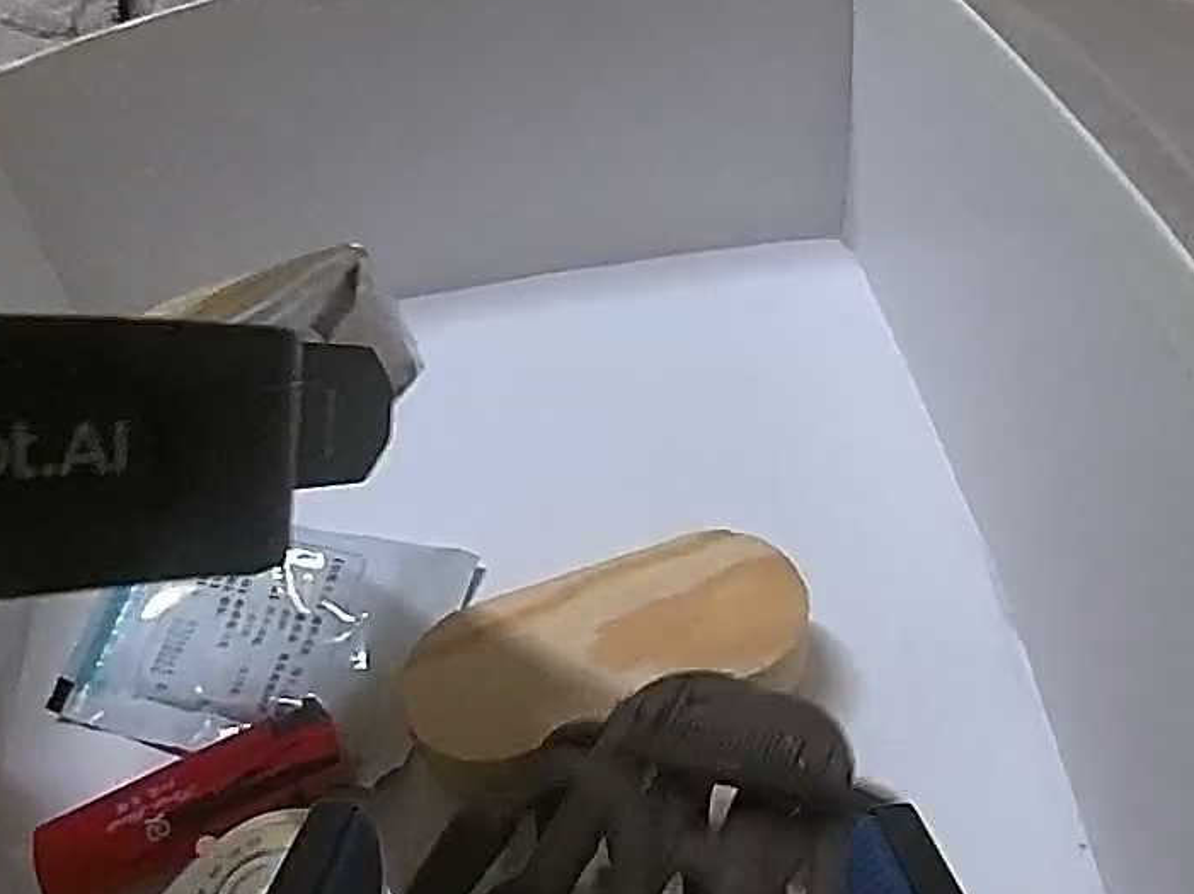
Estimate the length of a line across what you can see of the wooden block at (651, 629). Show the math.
Physical span ~ 8.5 cm
Edges: (406, 708), (803, 581)
Span in pixels = sqrt((803 - 406)**2 + (708 - 581)**2) = 417 px
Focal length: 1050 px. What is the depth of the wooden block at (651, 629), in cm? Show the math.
Distance = focal length * physical span / span in pixels = 1050 * 8.5 / 417 = 21.4 cm
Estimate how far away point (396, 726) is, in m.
0.23
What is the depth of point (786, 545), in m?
0.25
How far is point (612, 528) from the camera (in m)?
0.26
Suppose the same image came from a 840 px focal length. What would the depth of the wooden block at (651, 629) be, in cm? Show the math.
Distance = focal length * physical span / span in pixels = 840 * 8.5 / 417 = 17.1 cm
